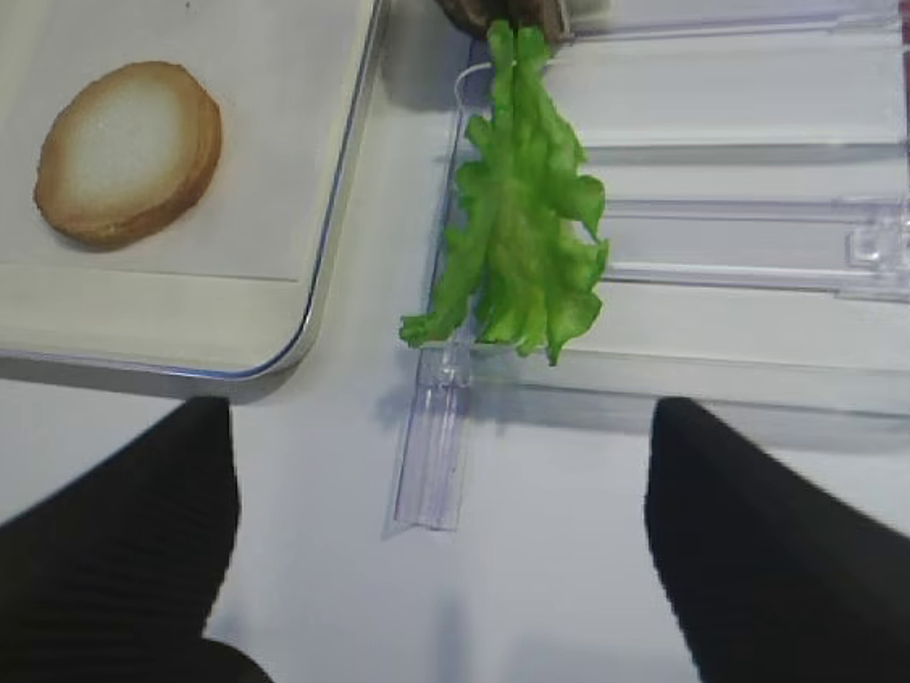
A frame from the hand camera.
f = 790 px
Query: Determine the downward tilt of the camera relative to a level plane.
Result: 67 degrees
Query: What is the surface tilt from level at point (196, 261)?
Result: 2 degrees
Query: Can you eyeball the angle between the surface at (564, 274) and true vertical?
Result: 27 degrees
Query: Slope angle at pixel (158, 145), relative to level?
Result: 1 degree
